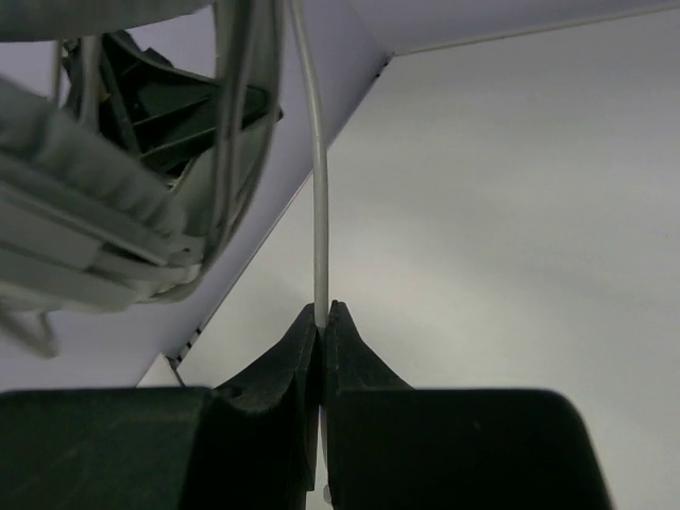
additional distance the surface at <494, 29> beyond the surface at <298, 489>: 22.6 inches.
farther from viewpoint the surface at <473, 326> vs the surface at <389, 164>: The surface at <389, 164>.
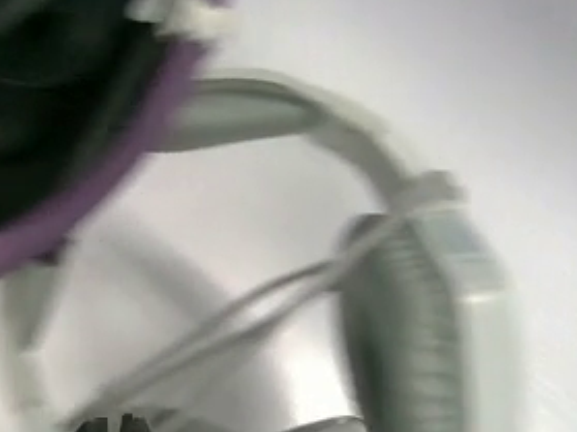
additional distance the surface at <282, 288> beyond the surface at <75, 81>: 10.5 inches.
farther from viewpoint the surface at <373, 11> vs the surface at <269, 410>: The surface at <373, 11>.
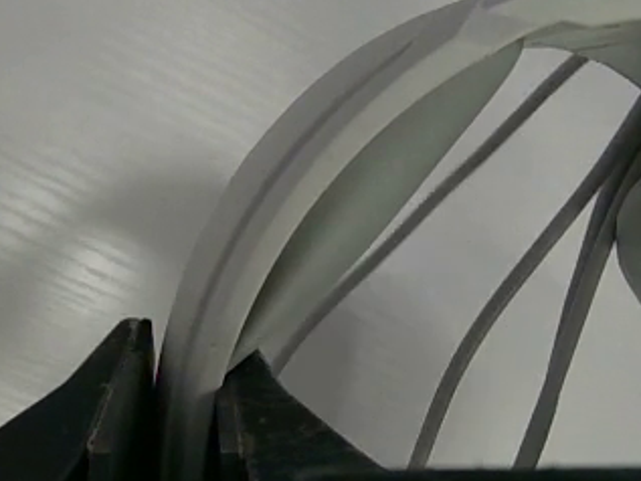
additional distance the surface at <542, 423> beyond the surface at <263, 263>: 8.1 inches.
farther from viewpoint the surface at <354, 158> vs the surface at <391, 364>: The surface at <391, 364>.
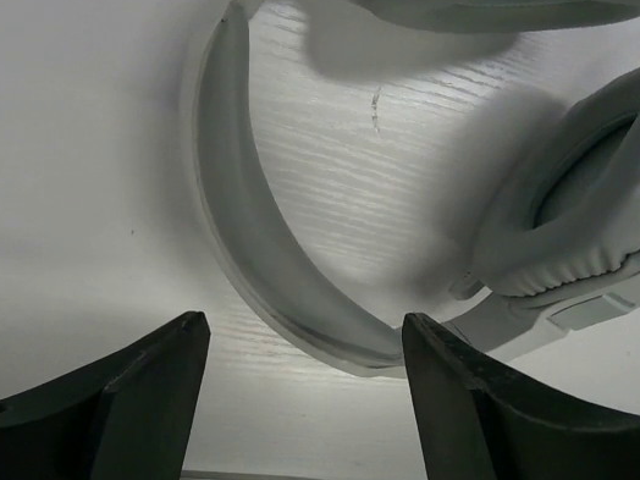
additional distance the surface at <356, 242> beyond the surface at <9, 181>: 1.5 inches.
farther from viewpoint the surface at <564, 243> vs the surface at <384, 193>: The surface at <384, 193>.
